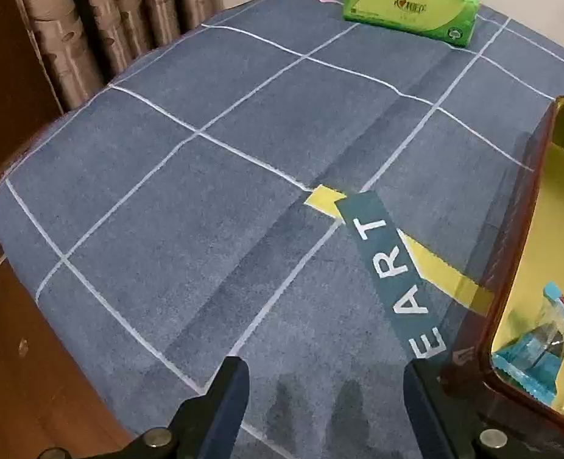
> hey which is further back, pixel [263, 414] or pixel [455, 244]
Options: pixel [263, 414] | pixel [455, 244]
pixel [455, 244]
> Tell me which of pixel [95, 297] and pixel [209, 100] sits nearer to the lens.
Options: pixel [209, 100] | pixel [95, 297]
pixel [95, 297]
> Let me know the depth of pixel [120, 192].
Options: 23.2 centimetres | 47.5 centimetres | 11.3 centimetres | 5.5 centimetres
23.2 centimetres
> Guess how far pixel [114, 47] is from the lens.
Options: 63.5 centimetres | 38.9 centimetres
63.5 centimetres
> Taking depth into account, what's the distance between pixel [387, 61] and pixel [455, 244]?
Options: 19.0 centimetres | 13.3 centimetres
19.0 centimetres
